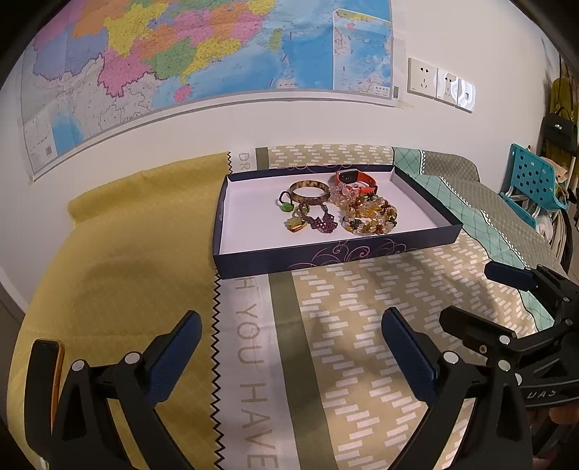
Can you tell how far the shallow navy cardboard tray near (326, 253) is from the camera? Answer in a sentence. That's 20.8 centimeters.
please estimate depth for point (446, 112)
Tell me briefly. Approximately 37.5 centimeters.
Which sits in front relative to the camera, point (448, 188) or the yellow cloth near (127, 271)? Tell me briefly. The yellow cloth near (127, 271), by the look of it.
Measure the straight-line distance from the yellow cloth near (127, 271) to the shallow navy cardboard tray near (326, 253). Answer in a sentence. They're about 23.2 centimeters apart.
Point (175, 283) and point (118, 165): which one is nearer to the camera? Answer in a sentence. It looks like point (175, 283) is nearer.
Is point (326, 287) at a shallower depth than point (201, 420)? No.
Quick check: how far is point (326, 287) from point (446, 112)? Tell me briefly. ~55.2 centimeters
